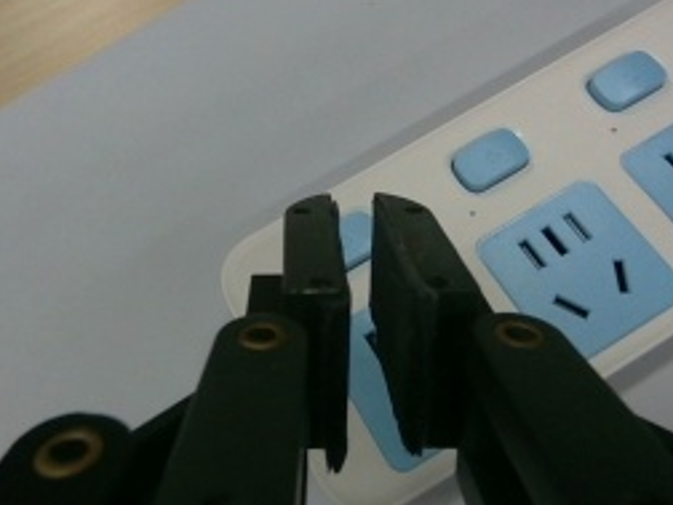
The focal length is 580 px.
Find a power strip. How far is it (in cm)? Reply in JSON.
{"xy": [650, 172], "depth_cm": 13.7}
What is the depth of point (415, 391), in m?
0.079
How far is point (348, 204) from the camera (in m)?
0.147
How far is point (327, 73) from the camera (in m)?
0.201
